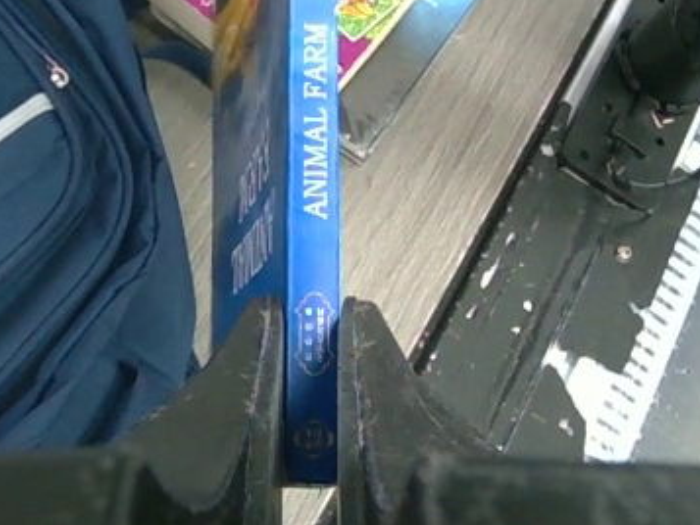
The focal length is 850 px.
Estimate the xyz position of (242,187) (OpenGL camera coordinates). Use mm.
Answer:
(-23, 16, -177)

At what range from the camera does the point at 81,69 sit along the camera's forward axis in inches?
15.37

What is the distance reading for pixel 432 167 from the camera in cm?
50.9

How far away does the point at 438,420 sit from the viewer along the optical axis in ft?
0.296

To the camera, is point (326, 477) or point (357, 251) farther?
point (357, 251)

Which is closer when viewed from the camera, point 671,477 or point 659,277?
point 671,477

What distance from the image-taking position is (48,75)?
1.223 ft

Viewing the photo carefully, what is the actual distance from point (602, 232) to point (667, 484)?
51.4 cm

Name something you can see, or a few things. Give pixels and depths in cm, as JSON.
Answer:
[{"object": "blue book", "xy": [283, 67], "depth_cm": 14.8}]

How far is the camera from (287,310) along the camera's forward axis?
0.133m

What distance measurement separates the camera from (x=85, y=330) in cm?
35.1

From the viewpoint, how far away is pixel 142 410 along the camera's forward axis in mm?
371

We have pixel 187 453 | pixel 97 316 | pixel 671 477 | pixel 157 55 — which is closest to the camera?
pixel 671 477

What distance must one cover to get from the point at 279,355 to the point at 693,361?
456 mm

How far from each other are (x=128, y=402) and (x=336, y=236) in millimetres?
258

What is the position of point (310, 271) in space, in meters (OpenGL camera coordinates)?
(-0.006, -0.001, -0.135)

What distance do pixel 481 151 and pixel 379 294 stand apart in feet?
0.376

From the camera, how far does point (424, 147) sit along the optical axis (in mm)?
511
